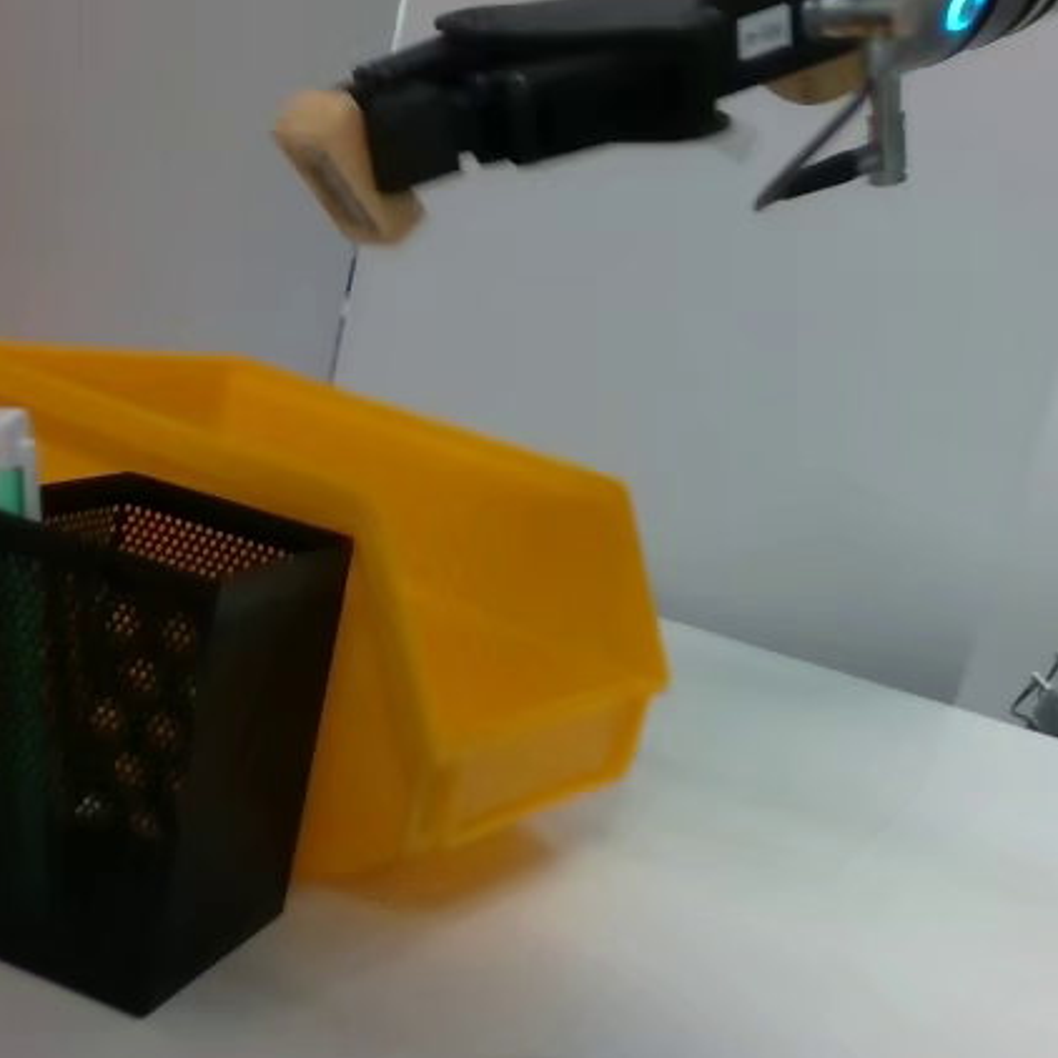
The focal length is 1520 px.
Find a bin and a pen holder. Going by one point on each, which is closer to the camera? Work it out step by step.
Bin: at (497, 668), depth ≈ 53.1 cm
Pen holder: at (141, 640), depth ≈ 34.4 cm
Depths: 34.4 < 53.1
Closer: pen holder
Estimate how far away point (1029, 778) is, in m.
0.70
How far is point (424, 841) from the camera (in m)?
0.42
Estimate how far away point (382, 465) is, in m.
0.56
